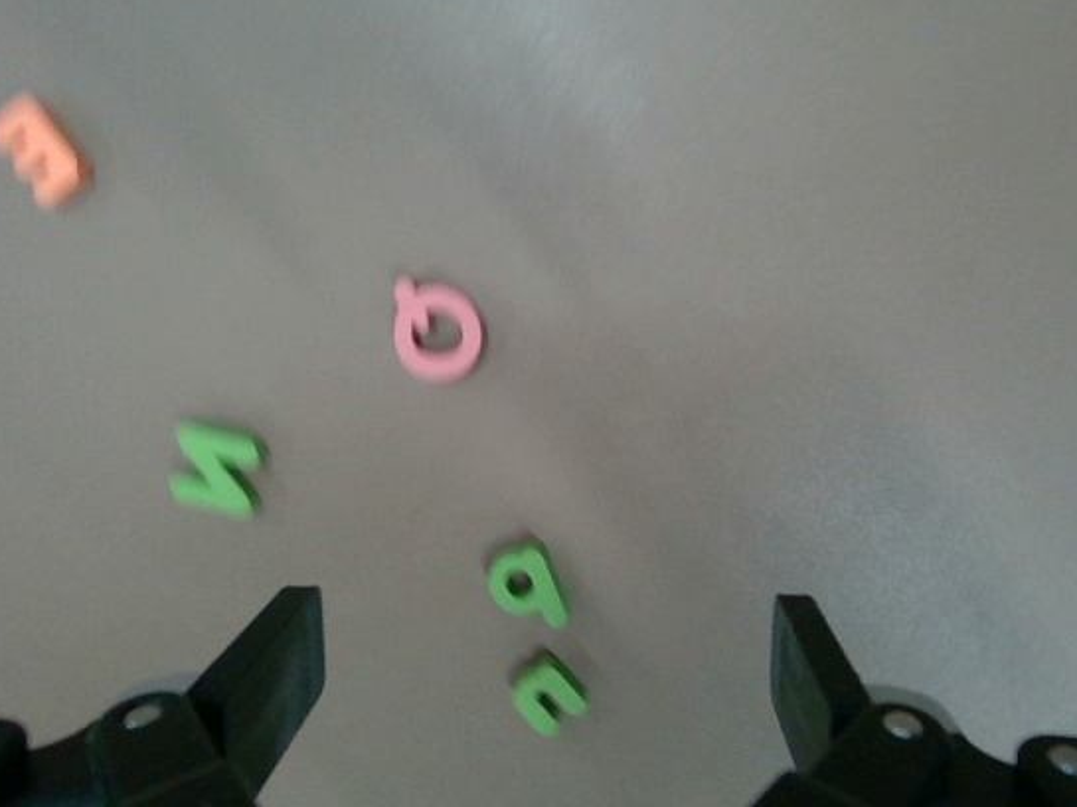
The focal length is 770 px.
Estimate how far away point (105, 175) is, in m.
0.28
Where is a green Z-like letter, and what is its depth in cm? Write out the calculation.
Position in the image: (220, 451)
Edges: (211, 509), (223, 429)
Size in pixels = sqrt((223 - 211)^2 + (509 - 429)^2) = 81 px
Physical size: about 3.2 cm
Depth = focal length * physical size / size in pixels = 770 * 3.2 / 81 = 30.4 cm
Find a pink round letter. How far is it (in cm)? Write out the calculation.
Position in the image: (429, 301)
Edges: (436, 380), (440, 285)
Size in pixels = sqrt((440 - 436)^2 + (380 - 285)^2) = 95 px
Physical size: about 3.5 cm
Depth = focal length * physical size / size in pixels = 770 * 3.5 / 95 = 28.4 cm
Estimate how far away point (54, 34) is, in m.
0.28
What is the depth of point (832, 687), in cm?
11.6
